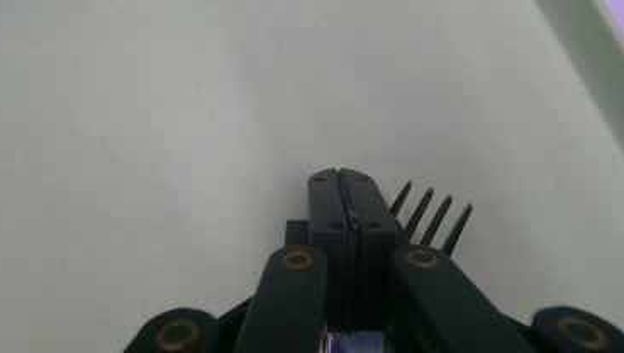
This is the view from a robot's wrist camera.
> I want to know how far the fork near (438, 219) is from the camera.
The camera sees the fork near (438, 219) at a depth of 116 mm.
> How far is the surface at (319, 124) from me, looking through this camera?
The surface at (319, 124) sits 120 mm from the camera.
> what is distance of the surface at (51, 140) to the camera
The camera depth at the surface at (51, 140) is 116 mm.
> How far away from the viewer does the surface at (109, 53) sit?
The camera depth at the surface at (109, 53) is 122 mm.
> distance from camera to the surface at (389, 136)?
Measured from the camera, the surface at (389, 136) is 121 mm away.
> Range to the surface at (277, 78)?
The camera depth at the surface at (277, 78) is 123 mm.
